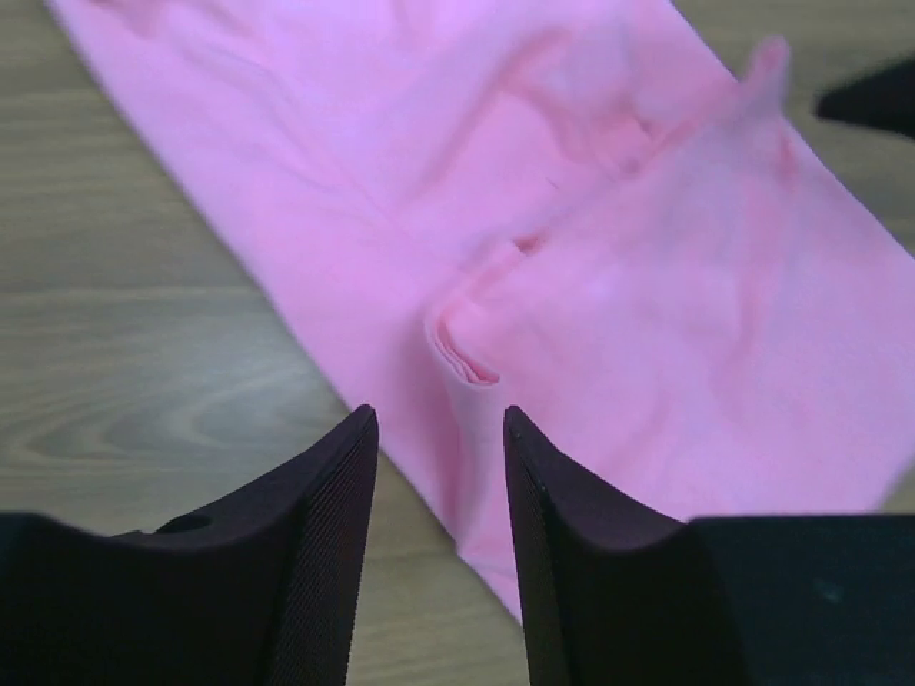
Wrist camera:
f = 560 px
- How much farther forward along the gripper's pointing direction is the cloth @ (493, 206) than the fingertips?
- 12.7 cm.
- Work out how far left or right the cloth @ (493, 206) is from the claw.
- 2.1 cm to the right.
